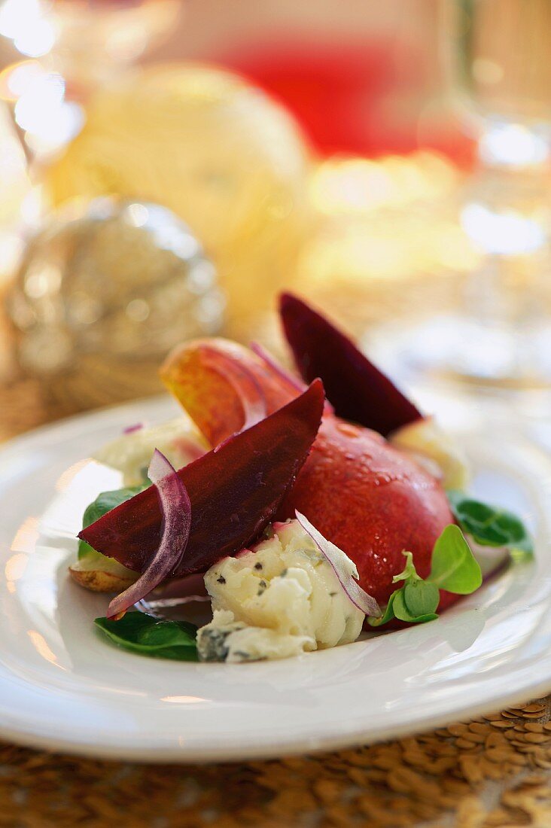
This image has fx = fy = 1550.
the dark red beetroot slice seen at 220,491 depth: 37.4 cm
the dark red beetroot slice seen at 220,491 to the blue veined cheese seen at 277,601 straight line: 3.4 cm
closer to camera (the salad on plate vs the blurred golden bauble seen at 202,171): the salad on plate
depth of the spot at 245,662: 34.9 cm
